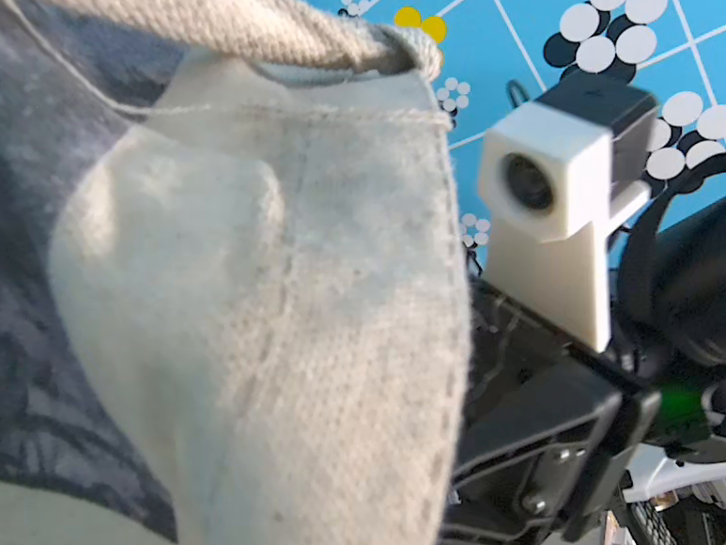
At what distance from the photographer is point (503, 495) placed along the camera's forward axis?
231mm

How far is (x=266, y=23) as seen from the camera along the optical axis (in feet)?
0.371

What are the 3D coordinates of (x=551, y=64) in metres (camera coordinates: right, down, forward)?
(0.187, -0.201, 0.695)

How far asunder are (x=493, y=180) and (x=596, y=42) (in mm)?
520

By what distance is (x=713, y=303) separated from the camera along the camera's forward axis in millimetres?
267

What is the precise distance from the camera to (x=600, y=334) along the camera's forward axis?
9.52 inches

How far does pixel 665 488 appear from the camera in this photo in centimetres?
33.5

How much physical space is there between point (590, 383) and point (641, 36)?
0.538m

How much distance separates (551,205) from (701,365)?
4.62 inches

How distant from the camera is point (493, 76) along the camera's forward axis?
2.334ft

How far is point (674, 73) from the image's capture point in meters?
0.679

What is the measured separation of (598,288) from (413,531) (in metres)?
0.163

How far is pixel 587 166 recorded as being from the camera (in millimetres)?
197

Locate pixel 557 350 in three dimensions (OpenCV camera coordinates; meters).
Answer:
(0.066, 0.026, 0.238)

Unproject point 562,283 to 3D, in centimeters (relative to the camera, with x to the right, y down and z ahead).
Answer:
(6.7, 0.4, 23.5)

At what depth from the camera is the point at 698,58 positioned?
2.191ft
